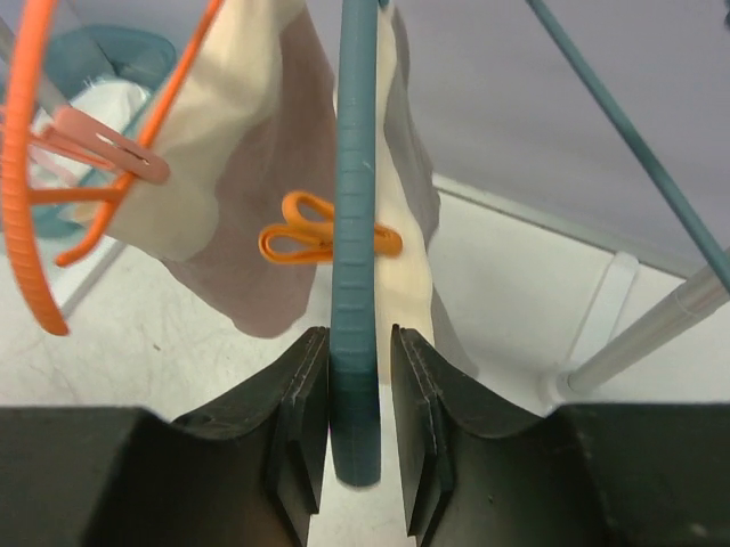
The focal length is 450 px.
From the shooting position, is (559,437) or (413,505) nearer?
(559,437)

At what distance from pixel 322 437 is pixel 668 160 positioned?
49.0 centimetres

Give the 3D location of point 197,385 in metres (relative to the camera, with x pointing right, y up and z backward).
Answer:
(-0.191, -0.132, -0.517)

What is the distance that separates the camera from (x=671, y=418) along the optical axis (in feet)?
0.11

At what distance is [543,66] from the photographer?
0.43 metres

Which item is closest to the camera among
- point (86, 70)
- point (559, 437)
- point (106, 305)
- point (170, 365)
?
point (559, 437)

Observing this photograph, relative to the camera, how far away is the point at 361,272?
0.436 ft

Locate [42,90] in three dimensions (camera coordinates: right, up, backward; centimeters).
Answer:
(-30.5, 17.3, -42.2)

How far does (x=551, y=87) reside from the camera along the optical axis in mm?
446

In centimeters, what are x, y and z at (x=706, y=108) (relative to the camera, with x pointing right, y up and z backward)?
(30.5, 14.5, -39.3)

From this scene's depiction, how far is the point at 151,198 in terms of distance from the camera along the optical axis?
0.24 m

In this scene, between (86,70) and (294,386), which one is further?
(86,70)

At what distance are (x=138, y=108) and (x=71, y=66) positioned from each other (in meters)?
0.18

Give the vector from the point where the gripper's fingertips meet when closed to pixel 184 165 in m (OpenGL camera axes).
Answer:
(-0.101, 0.081, -0.112)

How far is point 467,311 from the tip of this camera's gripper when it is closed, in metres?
0.41

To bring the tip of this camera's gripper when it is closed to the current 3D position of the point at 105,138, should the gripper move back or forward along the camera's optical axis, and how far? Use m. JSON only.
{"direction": "forward", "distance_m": 0.066}

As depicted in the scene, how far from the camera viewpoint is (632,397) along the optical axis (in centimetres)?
48.7

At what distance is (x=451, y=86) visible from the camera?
0.50 m

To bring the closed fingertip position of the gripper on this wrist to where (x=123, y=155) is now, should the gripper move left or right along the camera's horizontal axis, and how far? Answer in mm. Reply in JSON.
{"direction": "left", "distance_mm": 108}

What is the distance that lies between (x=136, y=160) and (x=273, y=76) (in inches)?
5.16

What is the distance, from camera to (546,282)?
1.813 feet

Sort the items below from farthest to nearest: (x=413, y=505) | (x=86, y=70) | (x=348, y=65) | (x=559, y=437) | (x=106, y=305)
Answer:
(x=86, y=70) > (x=106, y=305) > (x=348, y=65) > (x=413, y=505) > (x=559, y=437)

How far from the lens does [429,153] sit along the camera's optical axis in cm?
61.2

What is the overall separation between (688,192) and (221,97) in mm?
478

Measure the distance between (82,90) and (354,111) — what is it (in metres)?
0.81

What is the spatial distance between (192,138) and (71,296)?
408mm

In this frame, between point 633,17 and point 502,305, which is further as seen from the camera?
point 502,305
